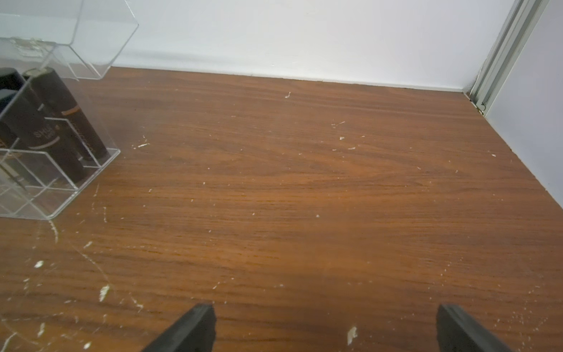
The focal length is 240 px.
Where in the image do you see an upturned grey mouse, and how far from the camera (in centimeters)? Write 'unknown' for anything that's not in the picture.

unknown

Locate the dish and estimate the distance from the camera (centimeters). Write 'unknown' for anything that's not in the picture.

unknown

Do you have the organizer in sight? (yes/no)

Yes.

